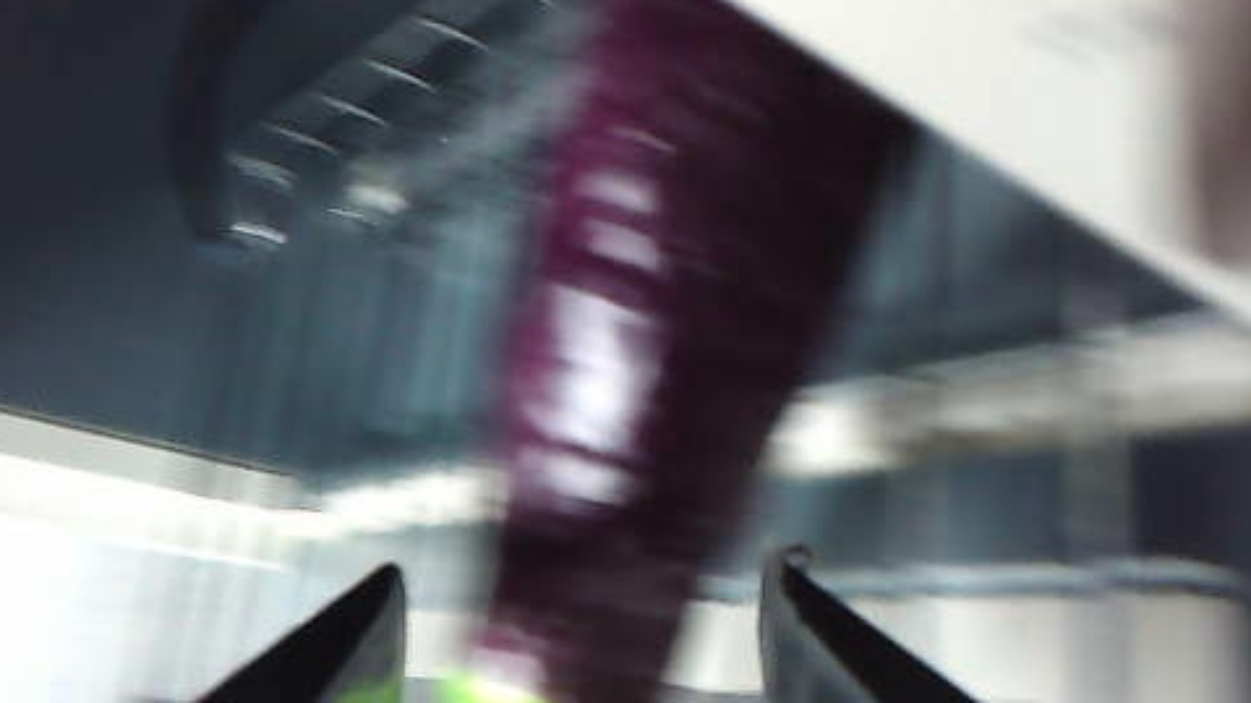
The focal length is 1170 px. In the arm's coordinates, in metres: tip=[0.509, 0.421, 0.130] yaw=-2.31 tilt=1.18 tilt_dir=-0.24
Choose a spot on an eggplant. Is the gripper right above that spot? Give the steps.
Eggplant: at (599, 552)
Where the gripper would land: (634, 606)
Error right in the image ≈ -0.002 m
Error up in the image ≈ 0.006 m
Image right, in the arm's axes = (cos(yaw), sin(yaw)) = (cos(-2.31), sin(-2.31)) = (-0.674, -0.739)
Image up, in the arm's axes = (-sin(yaw), cos(yaw)) = (0.739, -0.674)
Move = error right × image right + error up × image up = -0.002 × (-0.674, -0.739) + 0.006 × (0.739, -0.674) = (0.006, -0.003) m
Goal = tip + move = (0.509, 0.421) + (0.006, -0.003) = (0.515, 0.418) m
Length of the move = √(0.006² + (-0.003)²) = 0.007 m
Lined up (within 0.02 m)? 0.007 < 0.02, so yes
